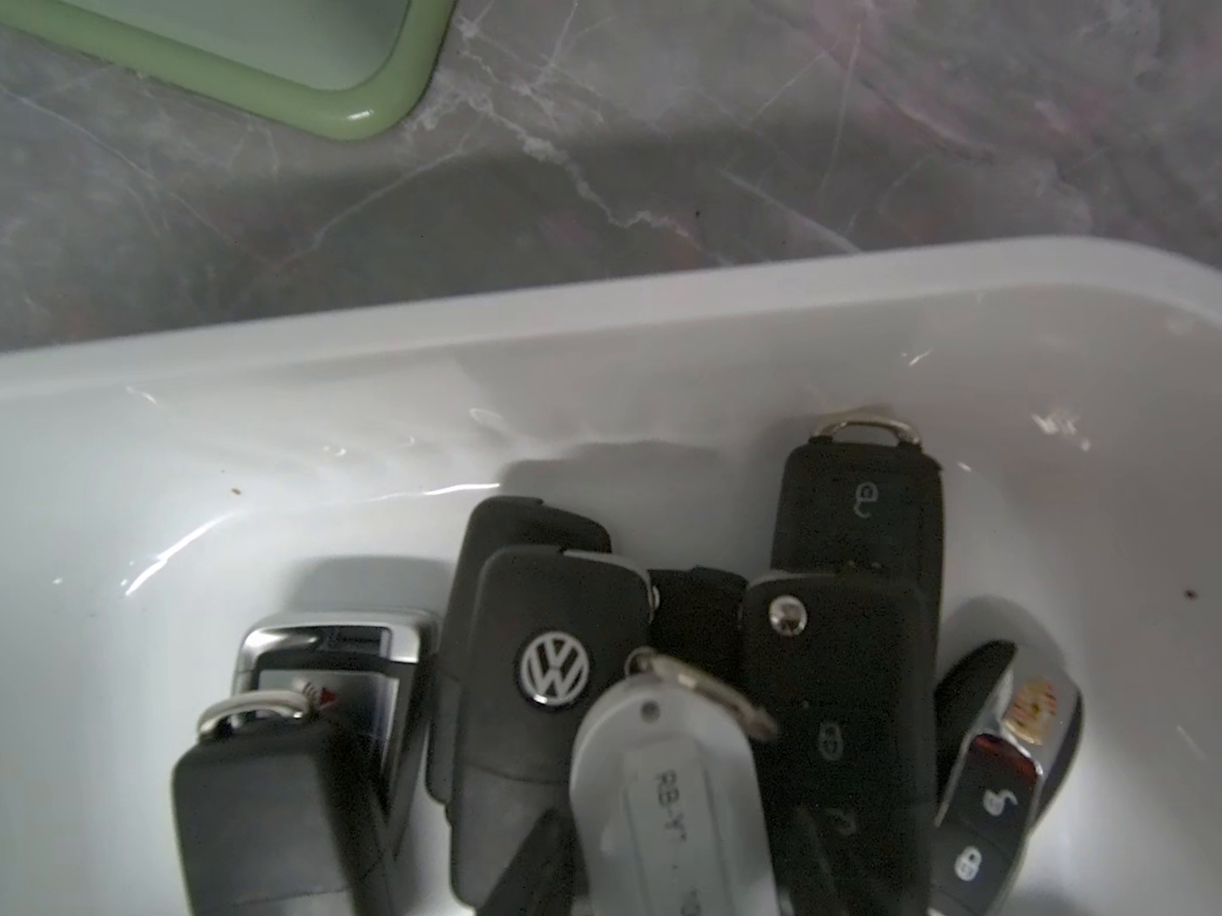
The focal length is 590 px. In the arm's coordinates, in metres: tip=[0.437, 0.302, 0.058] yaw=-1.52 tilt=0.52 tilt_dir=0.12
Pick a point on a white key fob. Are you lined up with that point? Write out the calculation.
White key fob: at (671, 831)
Where the gripper would land: (665, 843)
Offset right in the picture ≈ 0.001 m
Offset up in the picture ≈ 0.008 m
Picture right, in the arm's axes = (cos(yaw), sin(yaw)) = (cos(-1.52), sin(-1.52)) = (0.051, -0.999)
Picture up, in the arm's axes = (-sin(yaw), cos(yaw)) = (0.999, 0.051)
Move = offset right × picture right + offset up × picture up = 0.001 × (0.051, -0.999) + 0.008 × (0.999, 0.051) = (0.008, -0.001) m
New position = tip + move = (0.437, 0.302) + (0.008, -0.001) = (0.445, 0.301) m
Distance to move = √(0.008² + (-0.001)²) = 0.008 m
Lined up (within 0.02 m)? 0.008 < 0.02, so yes
